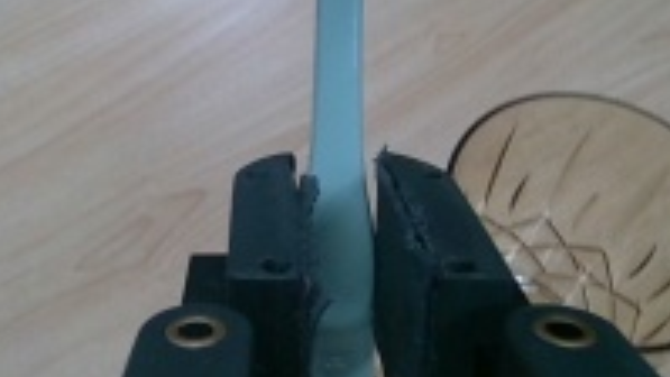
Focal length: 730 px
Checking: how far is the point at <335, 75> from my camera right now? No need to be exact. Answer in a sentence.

The depth is 11cm.

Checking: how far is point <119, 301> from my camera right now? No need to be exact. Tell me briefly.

Roughly 28cm.

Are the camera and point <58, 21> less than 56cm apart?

yes

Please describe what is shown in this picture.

A dark gripper is positioned around a long, pale blue-green object above a light wood-grain surface, with a patterned amber glass item partly visible on the right.

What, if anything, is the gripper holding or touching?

A long, pale blue-green object

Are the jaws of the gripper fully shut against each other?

No, the jaws are apart.

